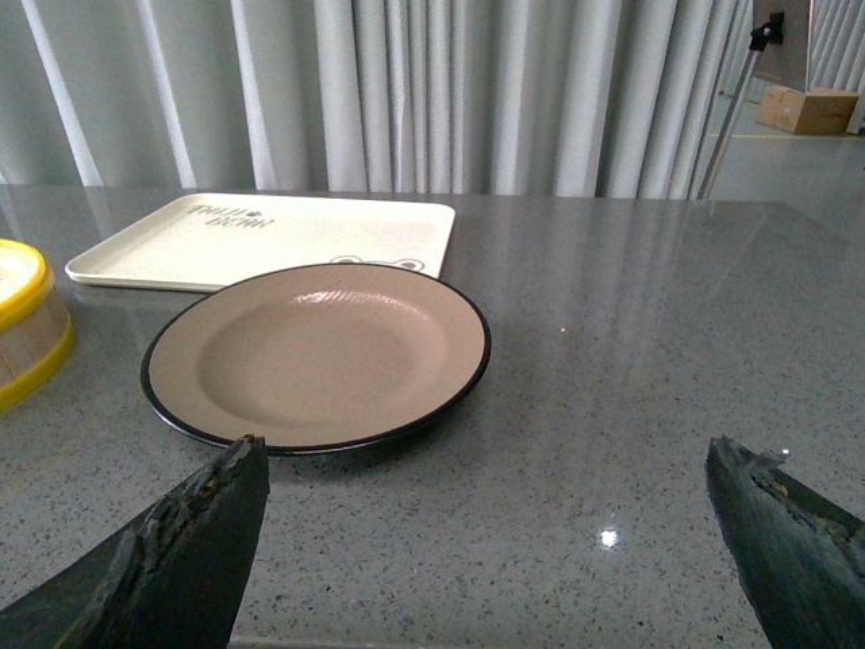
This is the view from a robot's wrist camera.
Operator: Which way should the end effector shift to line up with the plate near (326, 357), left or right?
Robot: Left
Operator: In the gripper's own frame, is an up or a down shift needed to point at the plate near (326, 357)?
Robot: Down
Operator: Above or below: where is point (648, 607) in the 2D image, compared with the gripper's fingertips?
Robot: Below
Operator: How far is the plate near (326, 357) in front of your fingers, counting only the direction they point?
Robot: 255 millimeters
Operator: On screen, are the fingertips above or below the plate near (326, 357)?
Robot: Below
